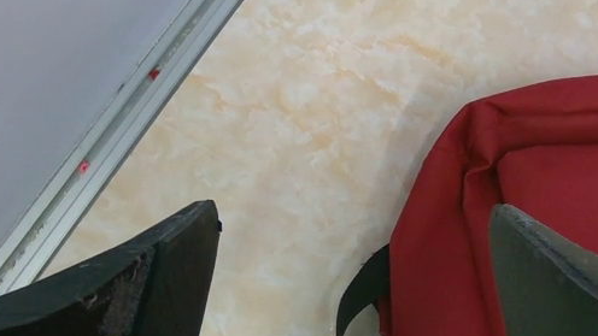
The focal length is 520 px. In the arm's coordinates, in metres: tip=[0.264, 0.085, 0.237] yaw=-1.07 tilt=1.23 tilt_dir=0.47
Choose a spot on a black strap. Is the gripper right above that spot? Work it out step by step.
Black strap: pixel (357, 307)
Going straight down, the gripper lands at: (317, 292)
Gap right in the picture ≈ 0.026 m
Gap up in the picture ≈ -0.011 m
Picture right, in the arm's axes = (cos(yaw), sin(yaw)) = (cos(-1.07), sin(-1.07)) = (0.480, -0.877)
Picture up, in the arm's axes = (-sin(yaw), cos(yaw)) = (0.877, 0.480)
Move = gap right * picture right + gap up * picture up = 0.026 * (0.480, -0.877) + (-0.011) * (0.877, 0.480) = (0.003, -0.028) m
New position = tip + move = (0.264, 0.085) + (0.003, -0.028) = (0.267, 0.057) m
Distance to move = sqrt(0.003^2 + (-0.028)^2) = 0.028 m
Lined up (within 0.02 m)? 0.028 >= 0.02, so no
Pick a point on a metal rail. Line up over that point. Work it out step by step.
Metal rail: pixel (180, 53)
Going straight down, the gripper lands at: (317, 292)
Gap right in the picture ≈ -0.117 m
Gap up in the picture ≈ 0.191 m
Picture right, in the arm's axes = (cos(yaw), sin(yaw)) = (cos(-1.07), sin(-1.07)) = (0.480, -0.877)
Picture up, in the arm's axes = (-sin(yaw), cos(yaw)) = (0.877, 0.480)
Move = gap right * picture right + gap up * picture up = -0.117 * (0.480, -0.877) + 0.191 * (0.877, 0.480) = (0.111, 0.194) m
New position = tip + move = (0.264, 0.085) + (0.111, 0.194) = (0.375, 0.279) m
Distance to move = sqrt(0.111^2 + 0.194^2) = 0.224 m
Lined up before the move (within 0.02 m)? 0.224 >= 0.02, so no
